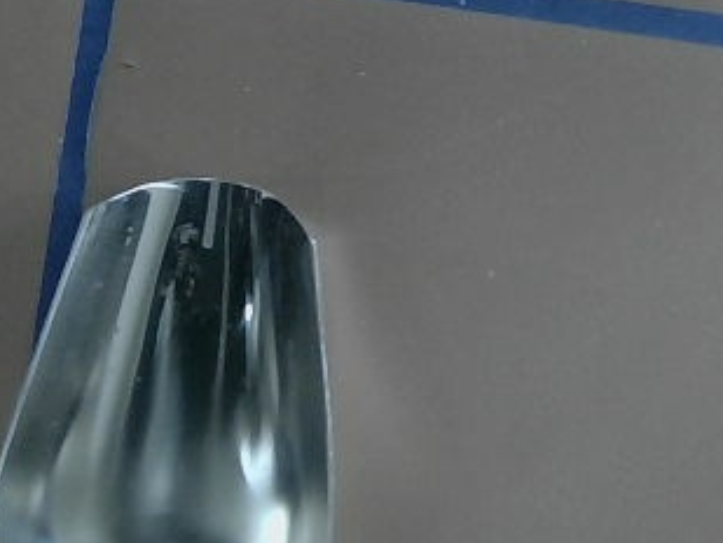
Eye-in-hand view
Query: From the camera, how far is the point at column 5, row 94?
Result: about 343 millimetres
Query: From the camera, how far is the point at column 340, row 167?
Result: about 340 millimetres
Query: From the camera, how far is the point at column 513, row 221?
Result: about 340 millimetres
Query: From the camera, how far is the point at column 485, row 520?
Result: about 353 millimetres
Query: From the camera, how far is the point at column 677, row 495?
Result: about 349 millimetres
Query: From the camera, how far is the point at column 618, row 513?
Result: about 351 millimetres
